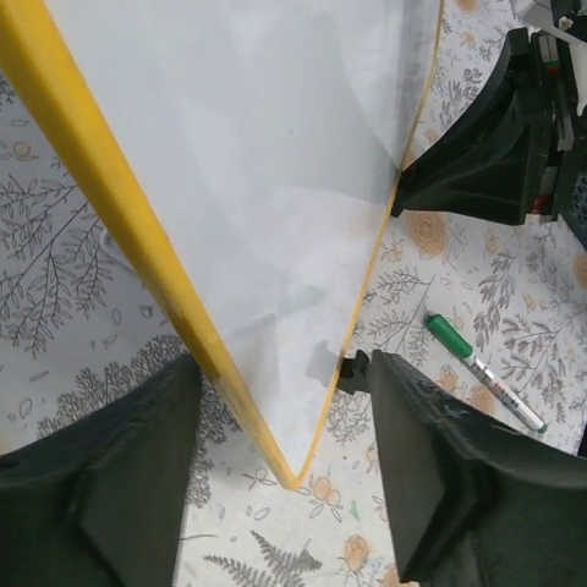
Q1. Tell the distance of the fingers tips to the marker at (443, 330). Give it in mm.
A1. 258 mm

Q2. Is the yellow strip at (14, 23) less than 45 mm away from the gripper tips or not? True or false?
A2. false

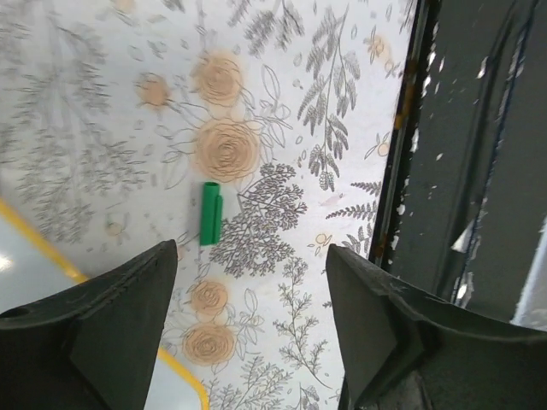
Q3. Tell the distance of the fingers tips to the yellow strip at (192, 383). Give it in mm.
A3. 152 mm

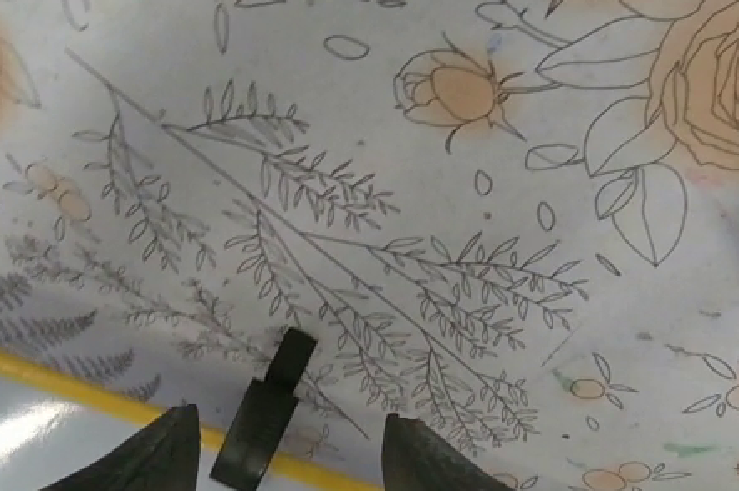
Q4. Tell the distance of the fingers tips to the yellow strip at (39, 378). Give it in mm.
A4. 79 mm

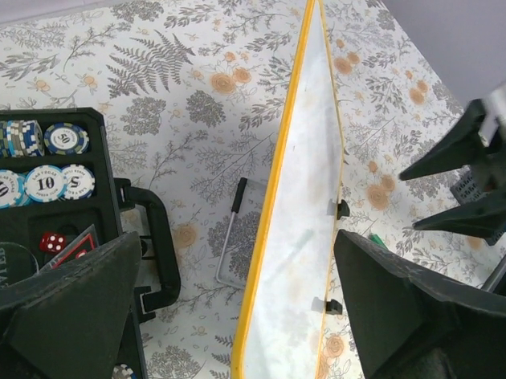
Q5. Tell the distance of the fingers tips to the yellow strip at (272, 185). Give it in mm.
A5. 88 mm

